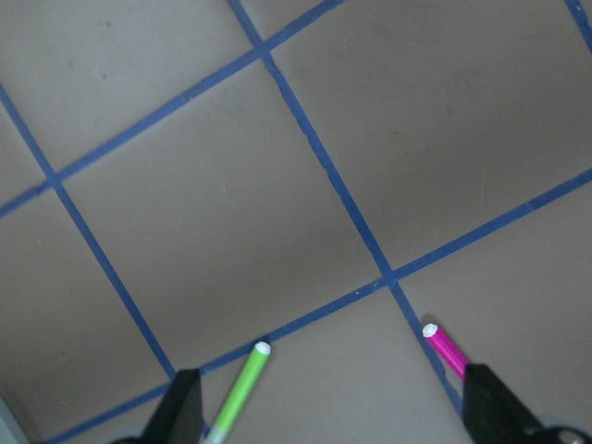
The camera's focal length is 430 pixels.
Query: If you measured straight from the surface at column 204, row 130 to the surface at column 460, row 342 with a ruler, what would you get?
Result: 12 inches
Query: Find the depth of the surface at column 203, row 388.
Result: 17 inches
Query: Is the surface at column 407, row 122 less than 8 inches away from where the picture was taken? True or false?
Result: false
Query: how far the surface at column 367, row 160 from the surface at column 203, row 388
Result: 11 inches
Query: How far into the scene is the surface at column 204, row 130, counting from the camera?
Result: 16 inches
